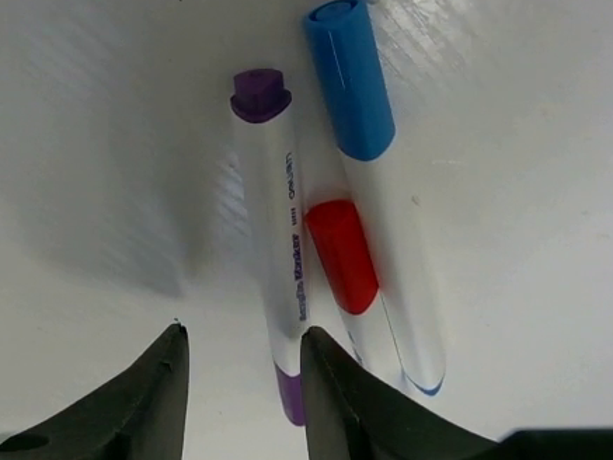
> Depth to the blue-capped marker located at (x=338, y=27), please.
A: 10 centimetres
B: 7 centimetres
A
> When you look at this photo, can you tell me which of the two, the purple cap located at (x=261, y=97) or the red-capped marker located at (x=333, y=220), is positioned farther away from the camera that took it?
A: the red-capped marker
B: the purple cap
A
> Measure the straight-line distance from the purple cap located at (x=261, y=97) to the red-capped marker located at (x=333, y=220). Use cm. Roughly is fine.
4 centimetres
